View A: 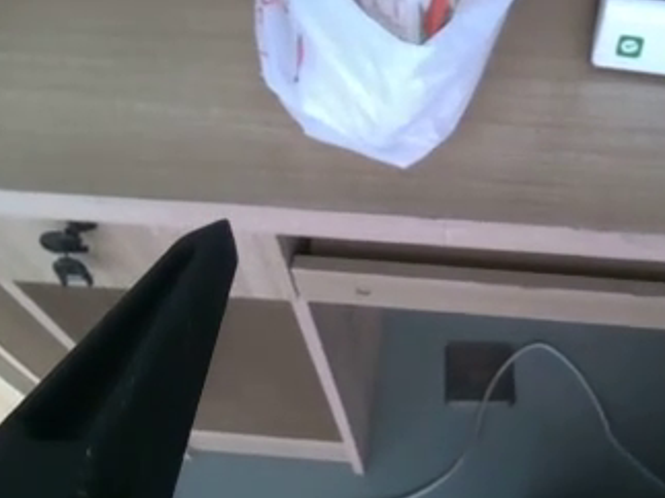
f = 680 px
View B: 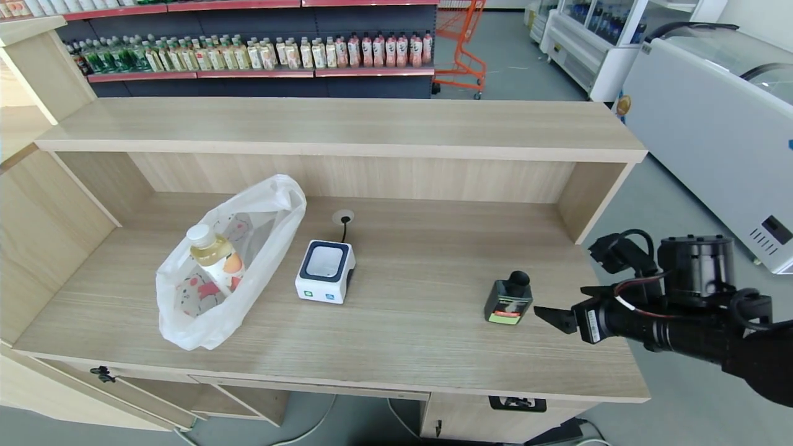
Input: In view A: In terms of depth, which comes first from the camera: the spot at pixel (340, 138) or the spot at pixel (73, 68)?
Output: It's the spot at pixel (340, 138).
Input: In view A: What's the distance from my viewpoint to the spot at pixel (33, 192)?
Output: Close to 479 mm.
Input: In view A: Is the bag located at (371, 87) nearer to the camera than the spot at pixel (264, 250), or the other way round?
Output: That's the bag located at (371, 87).
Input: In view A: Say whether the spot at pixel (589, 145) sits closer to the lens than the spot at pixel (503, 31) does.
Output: yes
